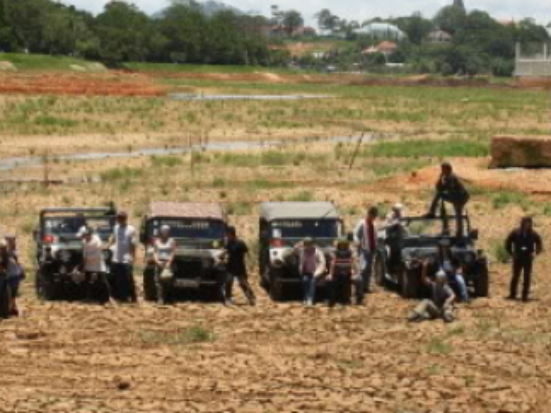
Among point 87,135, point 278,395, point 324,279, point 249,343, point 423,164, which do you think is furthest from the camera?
point 87,135

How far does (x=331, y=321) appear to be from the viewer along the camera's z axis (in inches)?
916

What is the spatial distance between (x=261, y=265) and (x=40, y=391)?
31.3ft

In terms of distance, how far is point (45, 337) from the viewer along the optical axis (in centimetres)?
2160

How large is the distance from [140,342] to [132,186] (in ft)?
86.3

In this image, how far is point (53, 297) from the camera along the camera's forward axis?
25.4m

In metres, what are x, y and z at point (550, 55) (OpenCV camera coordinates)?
(11.66, -6.40, 57.32)

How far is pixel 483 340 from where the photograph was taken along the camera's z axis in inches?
849

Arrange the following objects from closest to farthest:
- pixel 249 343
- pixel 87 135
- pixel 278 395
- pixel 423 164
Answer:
pixel 278 395
pixel 249 343
pixel 423 164
pixel 87 135

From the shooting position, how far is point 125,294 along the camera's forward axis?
990 inches

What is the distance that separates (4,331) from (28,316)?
1.58 m

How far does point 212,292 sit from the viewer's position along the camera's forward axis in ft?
83.0

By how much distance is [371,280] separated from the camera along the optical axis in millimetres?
27363

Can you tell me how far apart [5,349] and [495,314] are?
28.2 feet

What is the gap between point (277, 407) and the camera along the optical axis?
17.2 m

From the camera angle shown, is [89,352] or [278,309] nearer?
[89,352]

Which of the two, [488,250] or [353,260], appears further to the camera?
[488,250]

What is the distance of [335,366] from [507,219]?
18.9m

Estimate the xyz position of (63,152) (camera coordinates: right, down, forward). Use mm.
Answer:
(-9960, -2535, 64130)

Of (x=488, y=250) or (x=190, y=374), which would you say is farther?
(x=488, y=250)

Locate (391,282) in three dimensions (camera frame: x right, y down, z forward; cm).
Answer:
(229, 150, 2684)

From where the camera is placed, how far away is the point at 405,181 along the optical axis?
47.5 meters

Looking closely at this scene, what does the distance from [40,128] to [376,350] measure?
56667mm
